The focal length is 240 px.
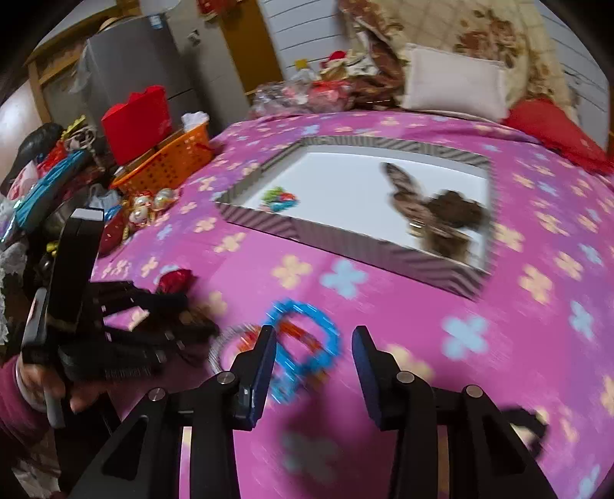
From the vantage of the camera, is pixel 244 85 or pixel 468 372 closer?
pixel 468 372

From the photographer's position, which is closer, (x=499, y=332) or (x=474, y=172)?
(x=499, y=332)

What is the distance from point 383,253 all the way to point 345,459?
0.156m

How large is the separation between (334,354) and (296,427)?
0.193 feet

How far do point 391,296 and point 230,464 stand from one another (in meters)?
0.169

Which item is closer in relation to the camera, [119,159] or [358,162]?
[358,162]

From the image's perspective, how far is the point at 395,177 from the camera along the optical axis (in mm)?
219

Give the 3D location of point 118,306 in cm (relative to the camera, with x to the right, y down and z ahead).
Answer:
(-18.1, 3.2, 17.0)

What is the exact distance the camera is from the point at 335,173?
338 mm

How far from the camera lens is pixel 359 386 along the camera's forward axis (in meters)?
0.146

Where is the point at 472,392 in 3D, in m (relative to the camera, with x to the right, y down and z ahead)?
(0.058, 0.043, 0.062)

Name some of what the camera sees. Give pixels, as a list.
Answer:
- black scrunchie [526, 418]
- blue bead bracelet [307, 342]

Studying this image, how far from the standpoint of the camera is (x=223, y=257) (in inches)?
10.85

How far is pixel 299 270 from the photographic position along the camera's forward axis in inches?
9.04

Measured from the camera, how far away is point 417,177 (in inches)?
11.24

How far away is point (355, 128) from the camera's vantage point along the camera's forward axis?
49.2 cm

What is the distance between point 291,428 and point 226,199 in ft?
0.978

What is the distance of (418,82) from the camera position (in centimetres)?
60.1
